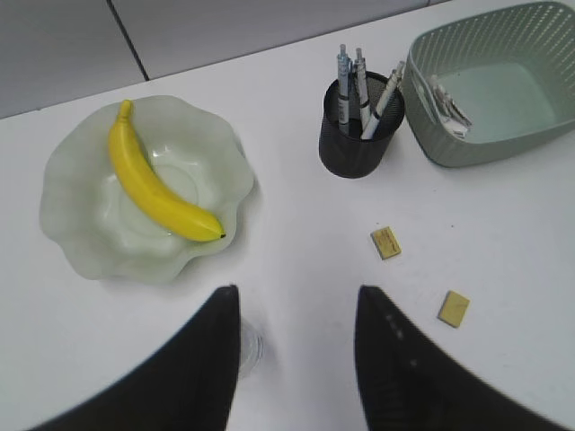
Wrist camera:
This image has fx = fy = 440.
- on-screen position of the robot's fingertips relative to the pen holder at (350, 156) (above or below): below
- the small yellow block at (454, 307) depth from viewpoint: 18.2 in
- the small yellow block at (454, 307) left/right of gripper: right
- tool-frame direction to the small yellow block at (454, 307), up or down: down
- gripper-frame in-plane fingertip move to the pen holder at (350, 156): right 2.5 in; down 2.0 in
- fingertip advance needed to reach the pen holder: 14.1 in
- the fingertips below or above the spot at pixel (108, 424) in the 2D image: above
